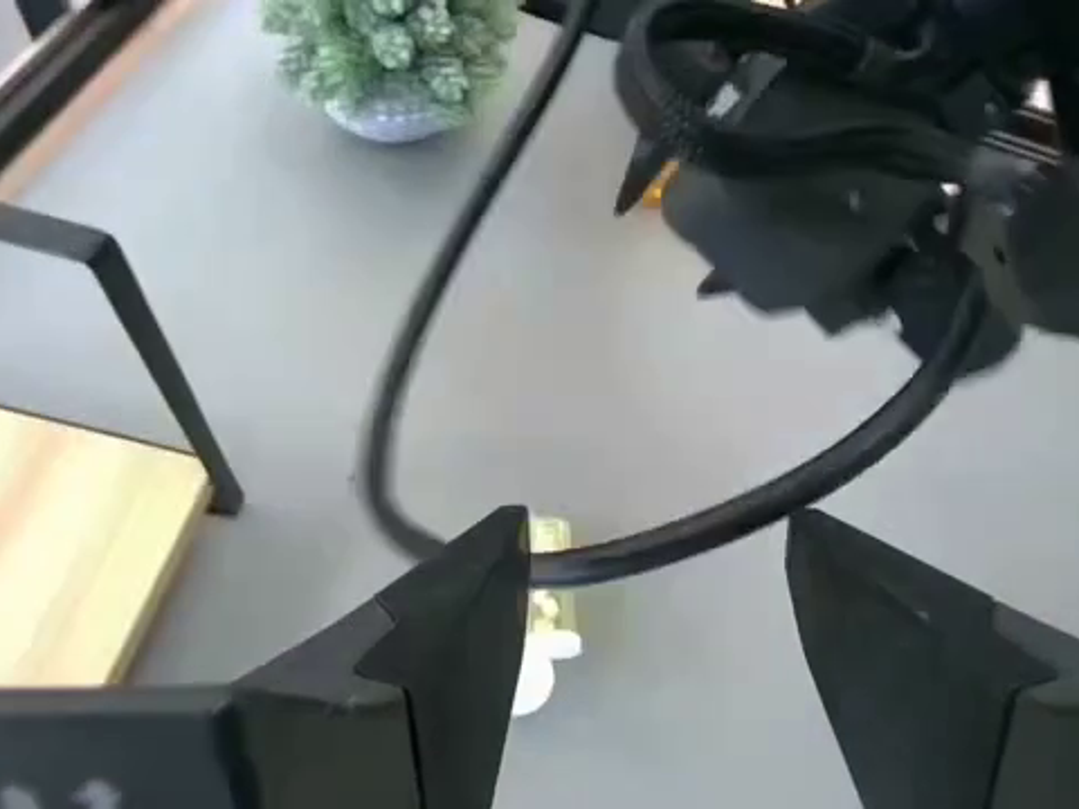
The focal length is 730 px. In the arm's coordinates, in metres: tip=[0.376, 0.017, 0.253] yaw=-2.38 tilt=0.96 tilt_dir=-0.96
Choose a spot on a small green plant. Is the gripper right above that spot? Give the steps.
Small green plant: at (372, 48)
Going straight down, the gripper lands at: (500, 773)
Gap right in the picture ≈ -0.101 m
Gap up in the picture ≈ 0.319 m
Picture right, in the arm's axes = (cos(yaw), sin(yaw)) = (cos(-2.38), sin(-2.38)) = (-0.724, -0.690)
Picture up, in the arm's axes = (-sin(yaw), cos(yaw)) = (0.690, -0.724)
Move = gap right · picture right + gap up · picture up = -0.101 · (-0.724, -0.690) + 0.319 · (0.690, -0.724) = (0.293, -0.161) m
New position = tip + move = (0.376, 0.017) + (0.293, -0.161) = (0.669, -0.144) m
Length of the move = √(0.293² + (-0.161)²) = 0.334 m
Lined up (within 0.02 m)? 0.334 ≥ 0.02, so no
